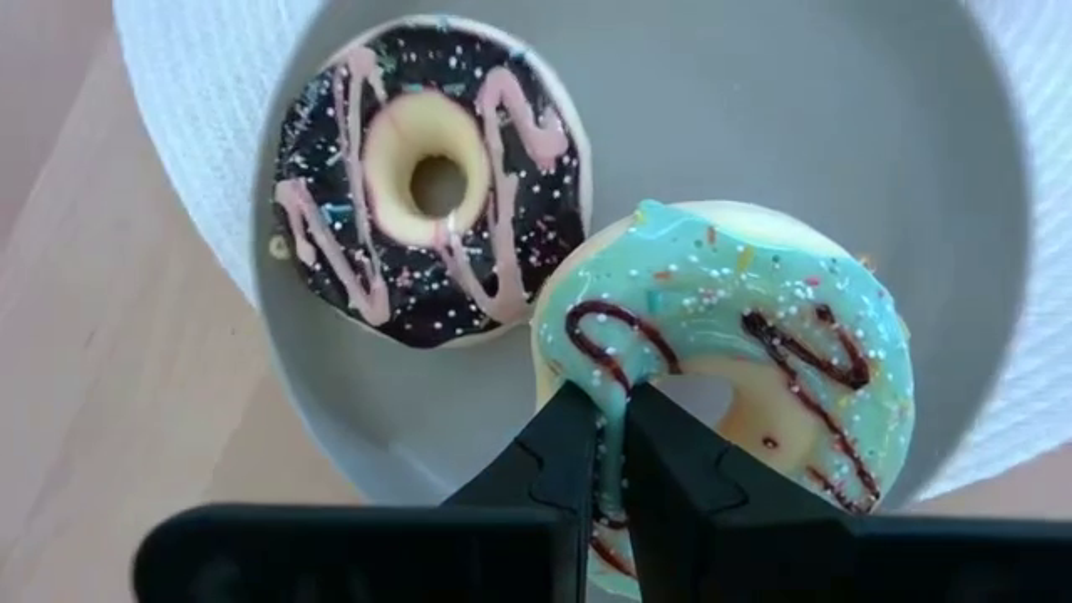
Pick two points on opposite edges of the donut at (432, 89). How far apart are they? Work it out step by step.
True size ≈ 7.6 cm
Edges: (338, 308), (526, 48)
Apparent size = √((526 - 338)² + (308 - 48)²) = 321 px
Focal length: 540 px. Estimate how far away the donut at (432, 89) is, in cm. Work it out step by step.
Depth = focal length · true size / apparent size = 540 · 7.6 / 321 = 12.8 cm
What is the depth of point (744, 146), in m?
0.152
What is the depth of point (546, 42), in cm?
15.1
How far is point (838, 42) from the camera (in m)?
0.143
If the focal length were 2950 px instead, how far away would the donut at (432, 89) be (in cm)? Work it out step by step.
Depth = focal length · true size / apparent size = 2950 · 7.6 / 321 = 69.8 cm
